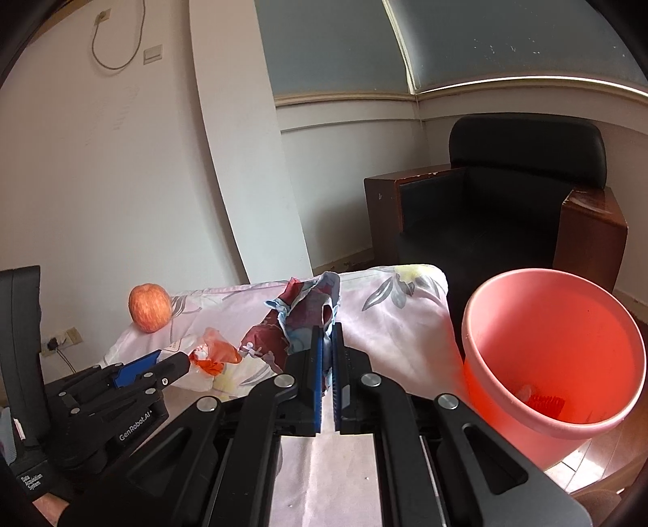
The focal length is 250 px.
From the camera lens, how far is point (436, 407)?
64 mm

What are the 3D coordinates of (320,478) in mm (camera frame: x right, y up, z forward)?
(-3, -152, 132)

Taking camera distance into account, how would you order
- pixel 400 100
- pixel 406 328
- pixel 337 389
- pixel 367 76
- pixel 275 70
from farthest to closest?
1. pixel 400 100
2. pixel 367 76
3. pixel 275 70
4. pixel 406 328
5. pixel 337 389

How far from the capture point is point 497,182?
82.3 centimetres

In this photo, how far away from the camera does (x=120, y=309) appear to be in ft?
2.891

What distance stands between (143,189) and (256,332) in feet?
3.280

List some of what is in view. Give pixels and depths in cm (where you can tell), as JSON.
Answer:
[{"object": "pink bucket", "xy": [519, 418]}, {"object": "crumpled maroon wrapper", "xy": [296, 324], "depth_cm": 14.7}, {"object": "tablecloth", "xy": [389, 300], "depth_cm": 30.9}]

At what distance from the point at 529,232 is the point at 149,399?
1.036 metres

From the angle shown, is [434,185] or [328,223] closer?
[434,185]

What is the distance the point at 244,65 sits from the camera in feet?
2.242

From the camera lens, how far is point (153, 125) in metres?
0.708

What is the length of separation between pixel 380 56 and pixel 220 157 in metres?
1.154

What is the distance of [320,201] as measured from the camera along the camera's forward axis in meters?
1.266

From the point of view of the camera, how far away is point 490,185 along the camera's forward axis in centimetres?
85.0

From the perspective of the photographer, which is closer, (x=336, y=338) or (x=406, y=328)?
(x=336, y=338)

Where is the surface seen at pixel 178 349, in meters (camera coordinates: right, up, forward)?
(-0.130, -0.073, 0.185)

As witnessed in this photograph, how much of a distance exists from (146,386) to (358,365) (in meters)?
0.127

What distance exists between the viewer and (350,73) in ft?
3.475
